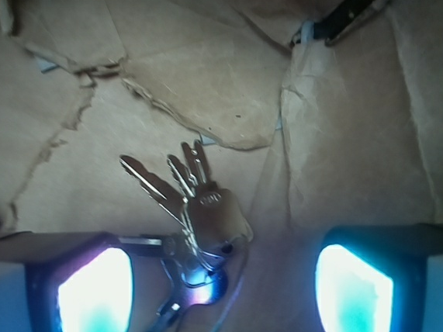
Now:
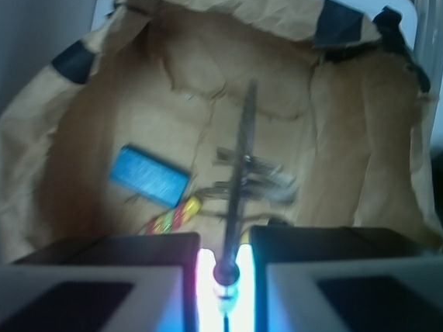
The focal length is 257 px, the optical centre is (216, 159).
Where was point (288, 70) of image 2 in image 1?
[246, 63]
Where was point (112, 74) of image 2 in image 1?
out of view
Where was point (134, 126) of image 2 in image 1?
out of view
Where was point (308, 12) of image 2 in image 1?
out of view
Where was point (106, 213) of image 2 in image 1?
out of view
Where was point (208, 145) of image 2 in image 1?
[58, 167]
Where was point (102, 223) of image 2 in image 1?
out of view
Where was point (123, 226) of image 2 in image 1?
out of view
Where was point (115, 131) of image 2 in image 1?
out of view
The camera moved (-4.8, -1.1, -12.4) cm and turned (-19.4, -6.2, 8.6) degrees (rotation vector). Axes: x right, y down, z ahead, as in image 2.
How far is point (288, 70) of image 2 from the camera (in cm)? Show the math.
In image 1: (246, 63)
Lens distortion: small
With the camera's turn undone = (246, 63) rotated by (19.4, 6.2, -8.6) degrees = (259, -66)
Disparity in y = -66 − 70 = -136 px
Pixels from centre = -66 − 159 = -225 px
Depth = (focal length × move down − pixels from centre × move ahead) ÷ disparity = (257 × (-1.1) − (-225) × (-12.4)) ÷ (-136) = (-282.7 − 2790) ÷ (-136) = -3072.7 ÷ (-136) = 22.6 cm
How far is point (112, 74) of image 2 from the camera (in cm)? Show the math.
In image 1: out of view, so can't triangulate
Depth by eye ≈ 20.7 cm
